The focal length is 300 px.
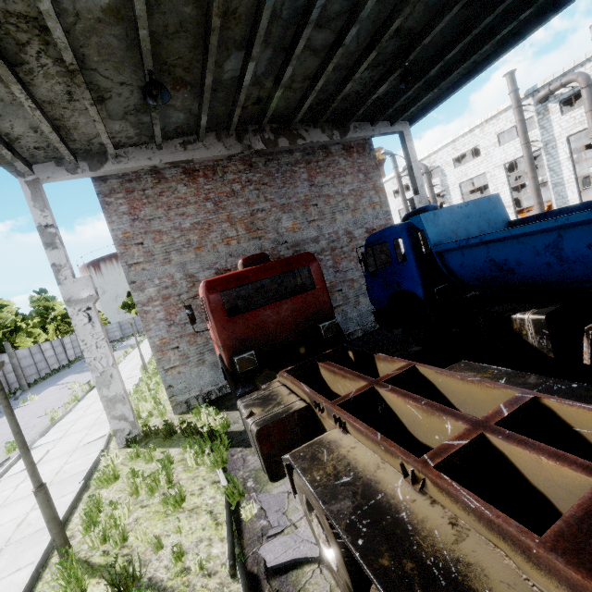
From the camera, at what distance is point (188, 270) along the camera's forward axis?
9836 millimetres

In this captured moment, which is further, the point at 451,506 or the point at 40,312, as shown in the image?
the point at 40,312

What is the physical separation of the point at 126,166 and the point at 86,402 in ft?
41.0

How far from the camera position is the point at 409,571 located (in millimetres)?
1771

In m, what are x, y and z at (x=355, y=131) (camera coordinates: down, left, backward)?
(-6.36, -2.31, -11.46)

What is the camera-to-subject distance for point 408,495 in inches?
90.2

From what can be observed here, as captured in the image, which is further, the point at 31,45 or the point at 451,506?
the point at 31,45

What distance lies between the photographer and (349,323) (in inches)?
472

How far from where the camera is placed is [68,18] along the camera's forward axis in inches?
184

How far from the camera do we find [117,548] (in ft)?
15.2

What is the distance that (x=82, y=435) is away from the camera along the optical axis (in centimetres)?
1033

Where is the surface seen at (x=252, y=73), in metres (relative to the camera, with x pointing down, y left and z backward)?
(-5.69, 1.10, -7.57)

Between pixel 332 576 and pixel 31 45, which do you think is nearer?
pixel 332 576

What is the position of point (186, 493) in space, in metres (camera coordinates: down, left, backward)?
(3.65, 2.03, -5.47)

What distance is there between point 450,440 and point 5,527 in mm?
8955

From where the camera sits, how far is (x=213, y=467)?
5645 mm

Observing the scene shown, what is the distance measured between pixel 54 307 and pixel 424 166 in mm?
54670

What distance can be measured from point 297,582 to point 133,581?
2.29 m

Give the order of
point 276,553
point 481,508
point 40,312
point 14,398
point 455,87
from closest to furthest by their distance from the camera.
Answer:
point 481,508 → point 276,553 → point 455,87 → point 14,398 → point 40,312

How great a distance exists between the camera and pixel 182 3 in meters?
5.12

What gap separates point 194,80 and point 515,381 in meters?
8.63

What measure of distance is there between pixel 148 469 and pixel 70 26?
8.54m

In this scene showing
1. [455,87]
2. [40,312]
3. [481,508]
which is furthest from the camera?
[40,312]
